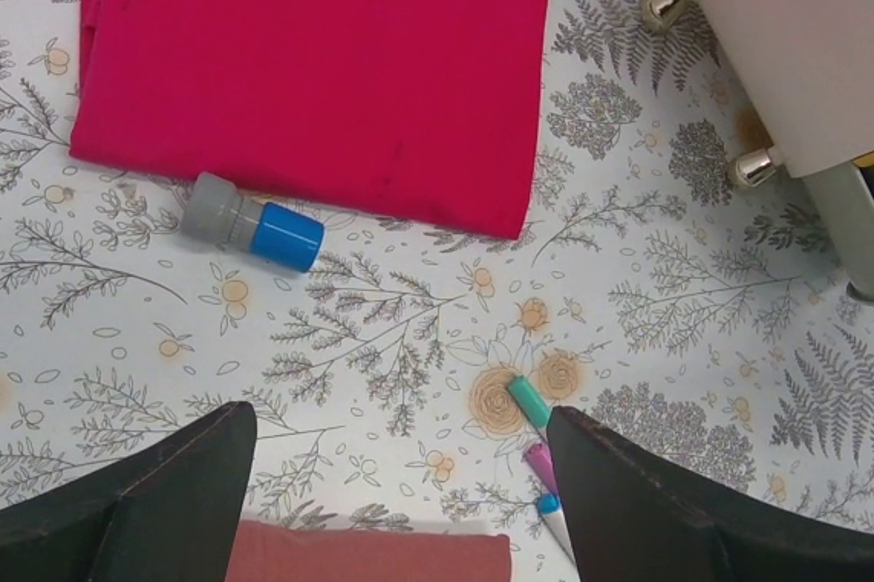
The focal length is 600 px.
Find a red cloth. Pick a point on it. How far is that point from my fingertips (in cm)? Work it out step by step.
Where the fingertips would meet: pixel (400, 418), depth ≈ 14.9 cm
Red cloth: pixel (378, 94), depth ≈ 32.3 cm
Forward = object depth - fingertip depth = 32.3 - 14.9 = 17.4 cm
Right of the fingertips ≈ -1.3 cm
Down from the fingertips ≈ -15.4 cm
Total distance = sqrt(forward^2 + right^2 + down^2) = sqrt(17.4^2 + (-1.3)^2 + (-15.4)^2) = 23.3 cm
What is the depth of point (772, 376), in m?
0.410
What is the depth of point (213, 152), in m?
0.293
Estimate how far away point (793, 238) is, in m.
0.432
